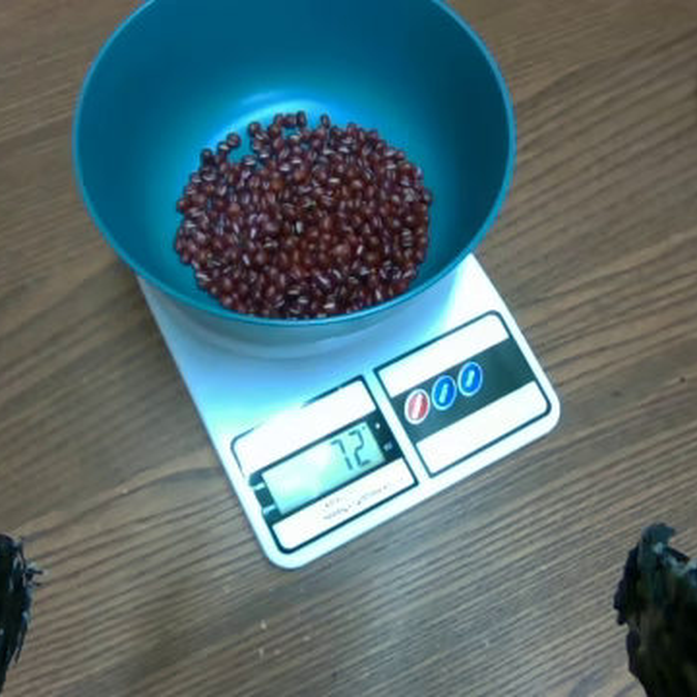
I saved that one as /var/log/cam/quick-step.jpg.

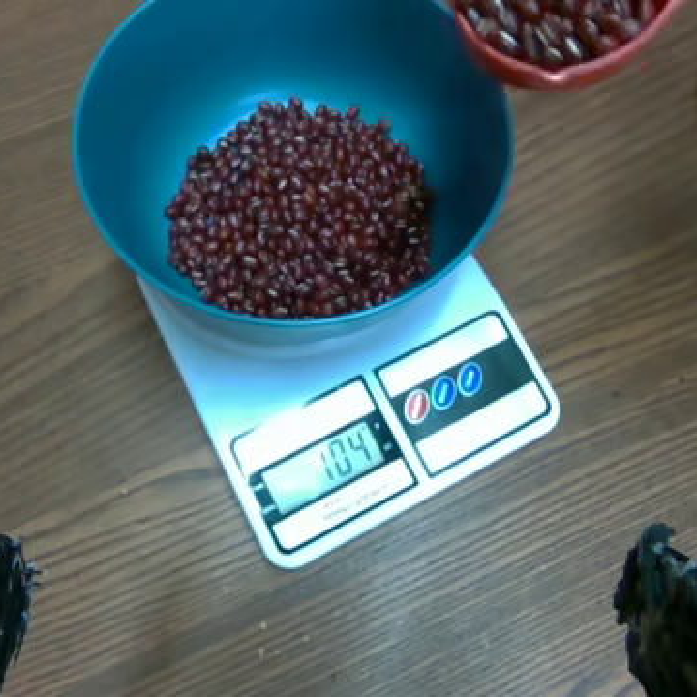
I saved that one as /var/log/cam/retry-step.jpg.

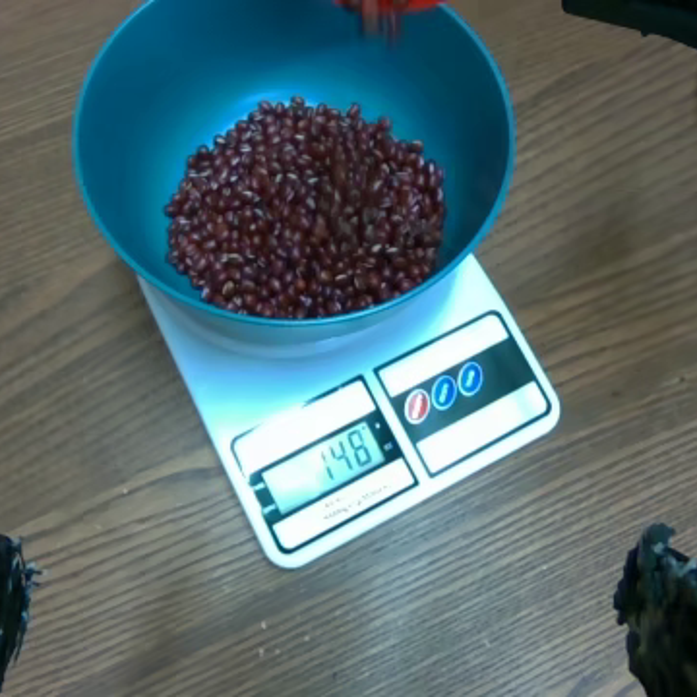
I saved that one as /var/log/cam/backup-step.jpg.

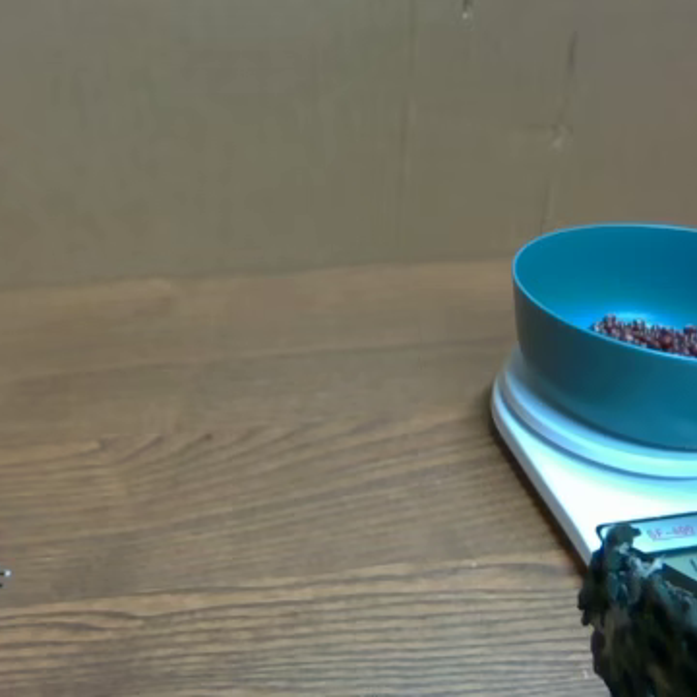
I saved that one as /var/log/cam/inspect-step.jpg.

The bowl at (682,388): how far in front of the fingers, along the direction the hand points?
170mm
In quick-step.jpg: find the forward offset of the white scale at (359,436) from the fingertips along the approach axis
168mm
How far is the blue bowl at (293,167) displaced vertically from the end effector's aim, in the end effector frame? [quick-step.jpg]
Up 19mm
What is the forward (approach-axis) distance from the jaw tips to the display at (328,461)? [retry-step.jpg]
163mm
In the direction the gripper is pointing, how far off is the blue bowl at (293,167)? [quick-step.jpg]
235mm
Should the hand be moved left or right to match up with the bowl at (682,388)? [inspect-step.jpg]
Right
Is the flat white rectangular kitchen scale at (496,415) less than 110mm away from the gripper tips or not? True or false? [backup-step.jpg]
False
